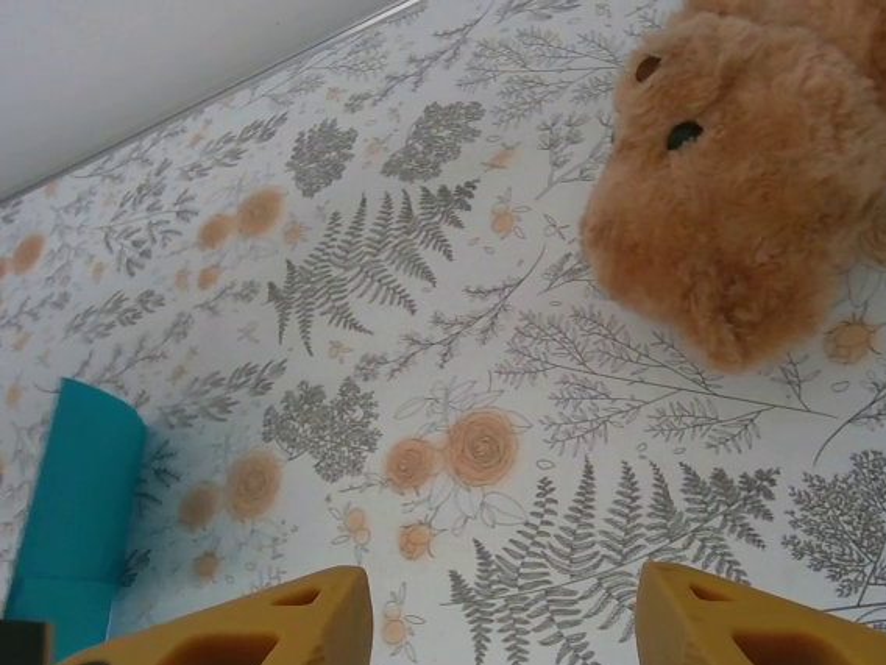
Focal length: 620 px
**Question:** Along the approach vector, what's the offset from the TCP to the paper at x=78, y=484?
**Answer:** about 8.2 in

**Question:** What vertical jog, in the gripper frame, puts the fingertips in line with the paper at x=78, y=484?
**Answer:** down by 5.2 in

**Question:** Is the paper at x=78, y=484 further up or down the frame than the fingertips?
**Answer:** up

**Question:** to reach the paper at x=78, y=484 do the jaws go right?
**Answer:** no

